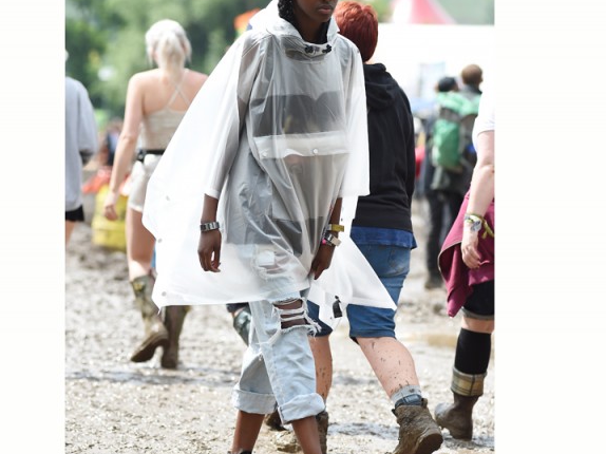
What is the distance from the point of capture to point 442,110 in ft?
72.5

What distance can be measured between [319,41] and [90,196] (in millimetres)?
38778

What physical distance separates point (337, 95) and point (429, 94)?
22.5 metres

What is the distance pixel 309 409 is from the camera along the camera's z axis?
8938 mm

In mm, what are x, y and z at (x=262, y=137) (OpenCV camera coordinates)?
(-133, -291, 9031)

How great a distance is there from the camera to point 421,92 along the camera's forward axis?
105 ft

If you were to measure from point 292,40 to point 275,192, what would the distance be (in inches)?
20.4

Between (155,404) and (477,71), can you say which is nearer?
(155,404)

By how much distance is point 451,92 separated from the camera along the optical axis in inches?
880

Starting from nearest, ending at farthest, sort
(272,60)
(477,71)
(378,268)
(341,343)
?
(272,60) → (378,268) → (341,343) → (477,71)

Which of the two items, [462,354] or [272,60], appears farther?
[462,354]

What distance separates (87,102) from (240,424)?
561cm

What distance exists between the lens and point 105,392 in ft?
45.8

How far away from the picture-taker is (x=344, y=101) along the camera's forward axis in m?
9.37

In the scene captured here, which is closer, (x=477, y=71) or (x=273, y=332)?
(x=273, y=332)

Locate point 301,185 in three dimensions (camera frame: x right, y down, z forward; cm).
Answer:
(-1, -14, 917)

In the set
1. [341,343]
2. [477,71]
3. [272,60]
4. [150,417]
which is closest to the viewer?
[272,60]

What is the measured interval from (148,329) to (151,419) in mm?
3019

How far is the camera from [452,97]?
21653 millimetres

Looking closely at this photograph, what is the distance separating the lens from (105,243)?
29.6 metres

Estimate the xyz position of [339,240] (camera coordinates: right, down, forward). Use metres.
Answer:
(0.13, 0.05, 9.54)

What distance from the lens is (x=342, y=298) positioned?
9.96 meters

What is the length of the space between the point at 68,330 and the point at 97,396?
16.6 ft
